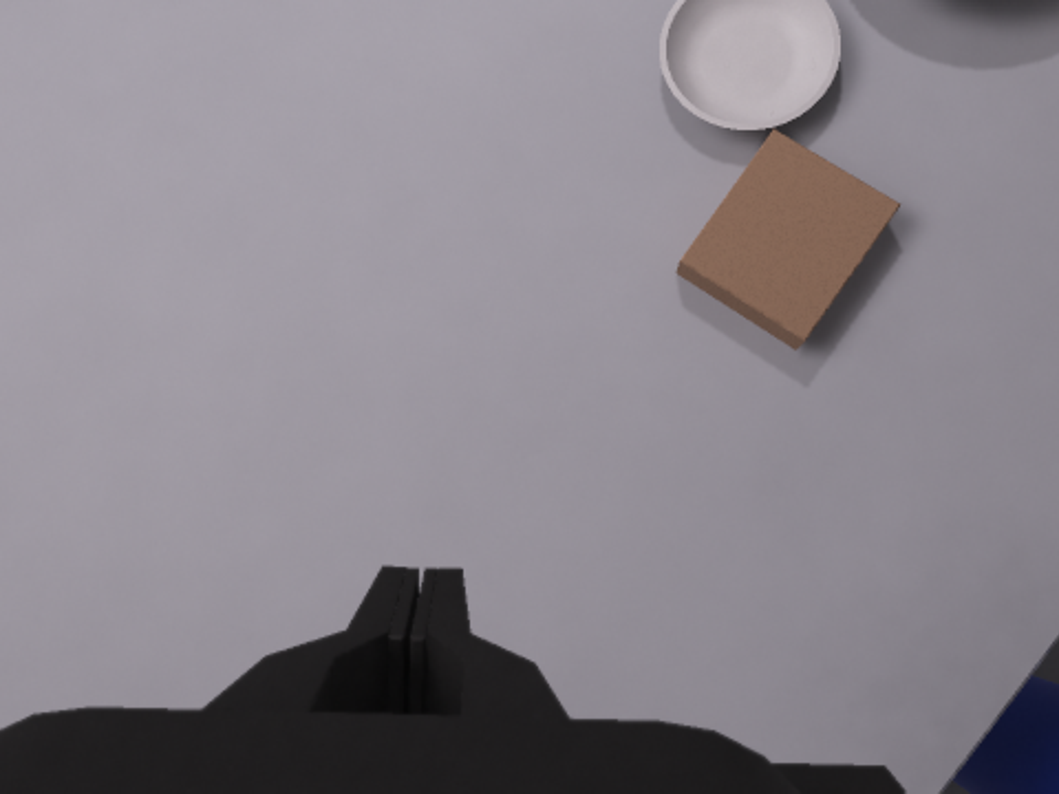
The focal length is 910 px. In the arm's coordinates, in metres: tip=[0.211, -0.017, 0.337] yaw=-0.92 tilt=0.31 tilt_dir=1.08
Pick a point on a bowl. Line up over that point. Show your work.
Bowl: at (749, 58)
Going straight down, the gripper lands at: (526, 571)
Error right in the picture ≈ 0.099 m
Error up in the picture ≈ 0.239 m
Picture right, in the arm's axes = (cos(yaw), sin(yaw)) = (cos(-0.92), sin(-0.92)) = (0.606, -0.796)
Picture up, in the arm's axes = (-sin(yaw), cos(yaw)) = (0.796, 0.606)
Move = error right * picture right + error up * picture up = 0.099 * (0.606, -0.796) + 0.239 * (0.796, 0.606) = (0.250, 0.066) m
Target = tip + move = (0.211, -0.017) + (0.250, 0.066) = (0.461, 0.049) m
Length of the move = sqrt(0.250^2 + 0.066^2) = 0.259 m
Lined up already (within 0.02 m)? 0.259 >= 0.02, so no
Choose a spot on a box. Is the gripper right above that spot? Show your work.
Box: at (786, 239)
Going straight down, the gripper lands at: (526, 571)
Error right in the picture ≈ 0.110 m
Error up in the picture ≈ 0.146 m
Picture right, in the arm's axes = (cos(yaw), sin(yaw)) = (cos(-0.92), sin(-0.92)) = (0.606, -0.796)
Picture up, in the arm's axes = (-sin(yaw), cos(yaw)) = (0.796, 0.606)
Move = error right * picture right + error up * picture up = 0.110 * (0.606, -0.796) + 0.146 * (0.796, 0.606) = (0.183, 0.001) m
Target = tip + move = (0.211, -0.017) + (0.183, 0.001) = (0.394, -0.016) m
Length of the move = sqrt(0.183^2 + 0.001^2) = 0.183 m
Lined up (within 0.02 m)? 0.183 >= 0.02, so no
